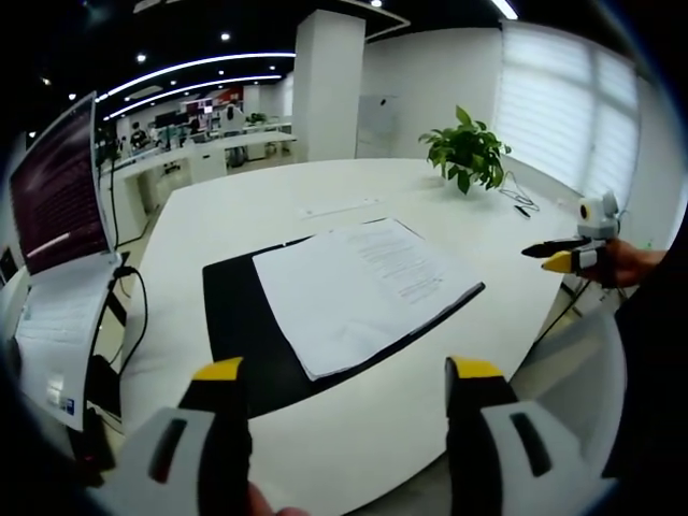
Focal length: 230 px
Q1. What depth would a depth sensor at the camera report for the folder at 243,321?
A1. 312 mm

Q2. which of point 272,79 and point 518,312 does the camera see from farther away
A2. point 272,79

Q3. Tell me which of point 166,295 and point 300,191 sits nearer to the lens.
A3. point 166,295

Q4. how far the folder at 243,321 from point 368,354
A4. 191 mm

Q5. So how far away from us is point 223,289 in this picture?
A5. 361 mm

Q6. Depth of point 368,354 from the viewer?
A6. 281 mm

